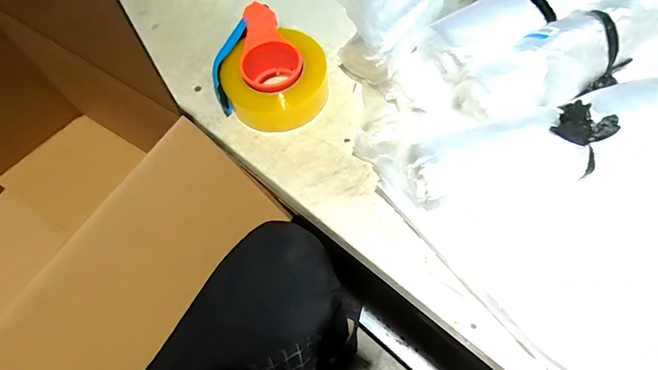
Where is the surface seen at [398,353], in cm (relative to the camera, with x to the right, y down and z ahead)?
(13.2, 32.0, 79.1)

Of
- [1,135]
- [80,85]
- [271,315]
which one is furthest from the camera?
[80,85]

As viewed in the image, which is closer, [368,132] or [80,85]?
[368,132]

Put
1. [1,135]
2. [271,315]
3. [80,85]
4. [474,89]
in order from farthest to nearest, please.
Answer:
[80,85] → [1,135] → [474,89] → [271,315]

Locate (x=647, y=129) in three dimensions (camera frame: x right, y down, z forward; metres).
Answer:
(0.332, -0.058, 0.434)

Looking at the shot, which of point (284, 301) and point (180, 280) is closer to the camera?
point (284, 301)

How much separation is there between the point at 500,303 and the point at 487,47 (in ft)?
0.926

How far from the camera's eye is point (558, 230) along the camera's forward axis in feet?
1.381

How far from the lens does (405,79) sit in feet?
1.717

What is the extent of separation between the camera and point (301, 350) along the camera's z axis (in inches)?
16.09

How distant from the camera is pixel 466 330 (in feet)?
1.338

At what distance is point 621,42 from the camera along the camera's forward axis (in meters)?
0.478

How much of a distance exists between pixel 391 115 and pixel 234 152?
198 mm

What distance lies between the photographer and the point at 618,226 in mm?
412

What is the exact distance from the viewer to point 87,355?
433mm

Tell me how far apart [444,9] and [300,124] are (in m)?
0.241

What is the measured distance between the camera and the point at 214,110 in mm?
545

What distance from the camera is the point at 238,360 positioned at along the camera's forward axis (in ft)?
1.254

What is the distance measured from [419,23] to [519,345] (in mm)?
387

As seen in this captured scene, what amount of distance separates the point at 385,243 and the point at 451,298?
0.087m

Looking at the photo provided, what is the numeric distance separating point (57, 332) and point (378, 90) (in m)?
0.443

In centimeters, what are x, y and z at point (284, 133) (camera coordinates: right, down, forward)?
(-5.6, -6.5, 52.4)

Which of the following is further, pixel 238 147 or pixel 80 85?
pixel 80 85
